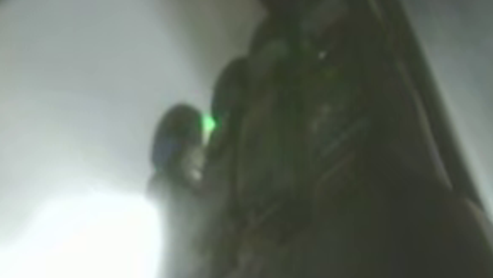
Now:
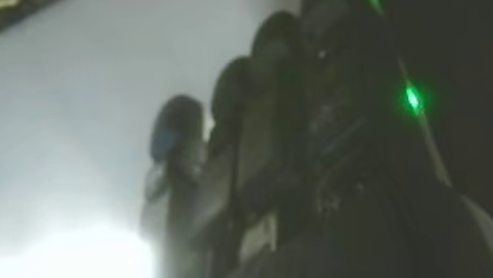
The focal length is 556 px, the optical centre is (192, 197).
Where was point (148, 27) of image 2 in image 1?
[65, 31]
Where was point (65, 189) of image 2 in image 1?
[4, 194]
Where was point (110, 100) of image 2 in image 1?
[38, 104]
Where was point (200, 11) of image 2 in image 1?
[112, 11]
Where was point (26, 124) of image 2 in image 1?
out of view
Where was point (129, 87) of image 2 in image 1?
[54, 89]
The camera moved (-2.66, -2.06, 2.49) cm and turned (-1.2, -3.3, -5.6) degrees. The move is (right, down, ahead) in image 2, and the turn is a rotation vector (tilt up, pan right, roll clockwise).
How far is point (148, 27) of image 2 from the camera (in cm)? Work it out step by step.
Same point in image 1: (65, 31)
Lens distortion: small
With the camera's turn undone = (65, 31) rotated by (1.2, 3.3, 5.6) degrees = (115, 10)
Parallax in x = 115 - 148 = -33 px
Pixels from centre = 115 - 192 = -77 px
Depth = (focal length * move right - pixels from centre * move ahead) / parallax = (556 * (-2.66) - (-77) * 2.49) / (-33) = (-1478.96 - (-191.73)) / (-33) = -1287.23 / (-33) = 39.0 cm
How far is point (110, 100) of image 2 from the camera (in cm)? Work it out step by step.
Same point in image 1: (38, 104)
Lens distortion: small
With the camera's turn undone = (38, 104) rotated by (1.2, 3.3, 5.6) degrees = (82, 80)
Parallax in x = 82 - 110 = -28 px
Pixels from centre = 82 - 192 = -110 px
Depth = (focal length * move right - pixels from centre * move ahead) / parallax = (556 * (-2.66) - (-110) * 2.49) / (-28) = (-1478.96 - (-273.9)) / (-28) = -1205.06 / (-28) = 43.0 cm
